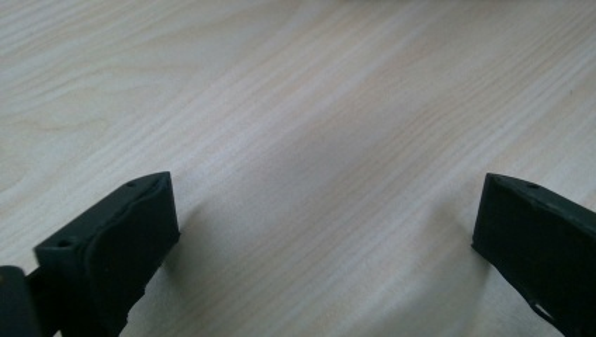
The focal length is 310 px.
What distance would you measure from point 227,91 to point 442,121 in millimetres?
81

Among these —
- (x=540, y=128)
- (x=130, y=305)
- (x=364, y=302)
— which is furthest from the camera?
(x=540, y=128)

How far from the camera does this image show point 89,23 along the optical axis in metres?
0.13

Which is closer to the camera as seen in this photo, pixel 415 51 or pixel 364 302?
pixel 364 302

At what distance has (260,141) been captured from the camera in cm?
10.9

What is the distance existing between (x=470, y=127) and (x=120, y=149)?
0.13 m

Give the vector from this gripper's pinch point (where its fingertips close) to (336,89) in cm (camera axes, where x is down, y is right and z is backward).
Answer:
(-3.8, 0.5, -0.4)

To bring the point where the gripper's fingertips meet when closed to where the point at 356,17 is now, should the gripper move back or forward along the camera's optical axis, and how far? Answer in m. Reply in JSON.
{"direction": "forward", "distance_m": 0.018}

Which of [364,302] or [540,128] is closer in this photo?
[364,302]

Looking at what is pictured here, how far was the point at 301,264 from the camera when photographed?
0.305 ft

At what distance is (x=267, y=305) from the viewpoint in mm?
89

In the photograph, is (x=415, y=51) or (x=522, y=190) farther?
(x=415, y=51)

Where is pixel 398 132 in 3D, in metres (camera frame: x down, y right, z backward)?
(-0.013, 0.036, -0.110)

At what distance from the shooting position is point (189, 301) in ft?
0.29

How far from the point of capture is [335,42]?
126 millimetres

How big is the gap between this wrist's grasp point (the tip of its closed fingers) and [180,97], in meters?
0.07

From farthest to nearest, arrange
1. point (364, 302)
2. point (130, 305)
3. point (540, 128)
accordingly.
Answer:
1. point (540, 128)
2. point (364, 302)
3. point (130, 305)

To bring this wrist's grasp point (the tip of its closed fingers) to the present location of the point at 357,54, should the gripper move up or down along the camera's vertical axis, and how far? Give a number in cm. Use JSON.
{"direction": "up", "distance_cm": 5.4}

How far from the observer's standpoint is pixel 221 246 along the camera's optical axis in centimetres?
9.5

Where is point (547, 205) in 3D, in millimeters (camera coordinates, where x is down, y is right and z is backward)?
(8, 53, -64)

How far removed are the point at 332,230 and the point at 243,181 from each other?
3.4 centimetres

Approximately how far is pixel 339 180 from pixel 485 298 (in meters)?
0.06

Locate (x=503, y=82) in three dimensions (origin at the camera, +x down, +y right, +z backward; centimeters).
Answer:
(-3.4, 8.0, -11.8)

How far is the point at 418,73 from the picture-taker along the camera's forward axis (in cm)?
12.0

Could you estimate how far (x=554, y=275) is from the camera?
6.3 centimetres

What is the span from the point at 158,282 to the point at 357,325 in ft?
0.20

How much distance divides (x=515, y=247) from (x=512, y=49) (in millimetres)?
92
